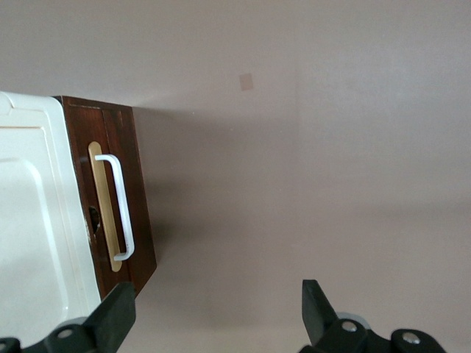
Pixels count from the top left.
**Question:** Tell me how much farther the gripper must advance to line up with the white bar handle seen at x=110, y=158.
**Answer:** Roughly 27.3 cm

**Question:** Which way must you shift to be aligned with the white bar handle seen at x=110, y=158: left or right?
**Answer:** Left

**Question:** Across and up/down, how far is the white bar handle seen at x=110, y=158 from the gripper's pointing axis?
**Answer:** Left 17.6 cm; up 4.1 cm

